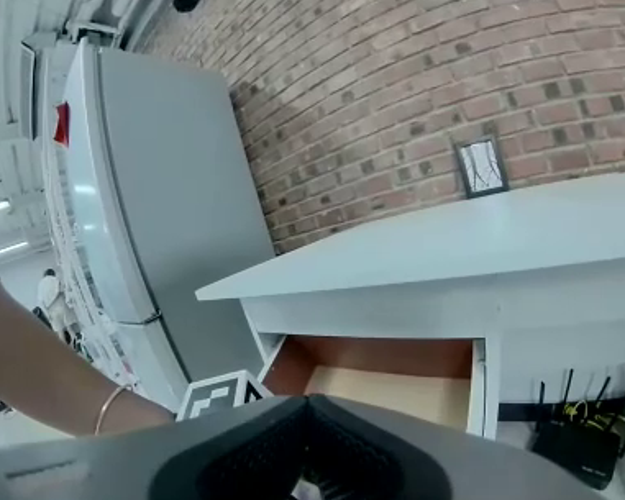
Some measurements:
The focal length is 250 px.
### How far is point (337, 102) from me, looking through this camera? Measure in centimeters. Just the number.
75.7

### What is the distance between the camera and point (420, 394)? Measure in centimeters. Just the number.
29.6

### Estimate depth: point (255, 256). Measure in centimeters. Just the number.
89.2

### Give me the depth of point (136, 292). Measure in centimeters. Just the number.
53.8

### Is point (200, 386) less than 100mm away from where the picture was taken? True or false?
False

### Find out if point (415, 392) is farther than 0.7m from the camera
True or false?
False

